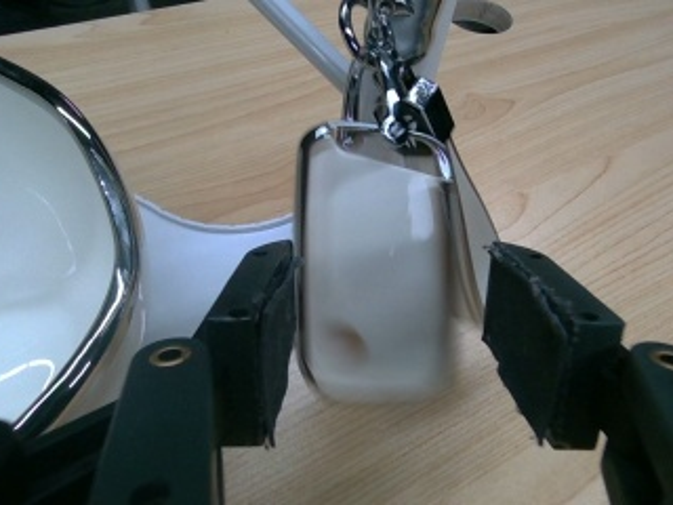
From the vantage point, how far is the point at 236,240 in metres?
0.187

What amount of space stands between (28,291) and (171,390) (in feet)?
0.417

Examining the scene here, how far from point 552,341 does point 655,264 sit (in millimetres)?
177

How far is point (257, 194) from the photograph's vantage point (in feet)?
0.716

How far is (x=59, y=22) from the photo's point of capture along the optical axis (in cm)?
143.3

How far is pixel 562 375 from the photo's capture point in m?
0.071

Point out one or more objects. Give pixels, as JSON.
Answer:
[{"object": "glossy chrome-rimmed white tag", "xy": [377, 261]}]

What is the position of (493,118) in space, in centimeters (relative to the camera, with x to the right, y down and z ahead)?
(9.1, -7.8, 26.2)

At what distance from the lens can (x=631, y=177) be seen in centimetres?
24.1

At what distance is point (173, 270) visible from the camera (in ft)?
0.584

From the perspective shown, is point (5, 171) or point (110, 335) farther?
point (5, 171)

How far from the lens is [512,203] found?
0.740 feet

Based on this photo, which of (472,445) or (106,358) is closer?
(106,358)

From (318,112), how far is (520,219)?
0.122 metres

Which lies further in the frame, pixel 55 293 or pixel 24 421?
pixel 55 293

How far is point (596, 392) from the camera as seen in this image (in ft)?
0.233

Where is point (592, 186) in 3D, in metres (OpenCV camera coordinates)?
(0.134, -0.035, 0.235)

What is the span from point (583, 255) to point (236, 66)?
21.9 cm
